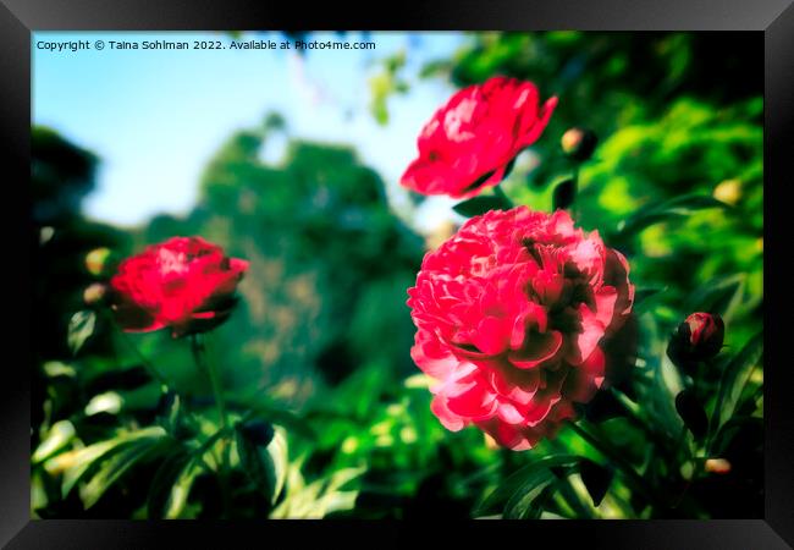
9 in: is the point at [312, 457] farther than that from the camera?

Yes.

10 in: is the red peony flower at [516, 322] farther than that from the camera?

Yes.

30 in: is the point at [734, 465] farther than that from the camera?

No.

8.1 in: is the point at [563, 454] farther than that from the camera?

Yes.

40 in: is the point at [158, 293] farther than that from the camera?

No.

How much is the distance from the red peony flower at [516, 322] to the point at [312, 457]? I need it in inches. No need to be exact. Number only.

7

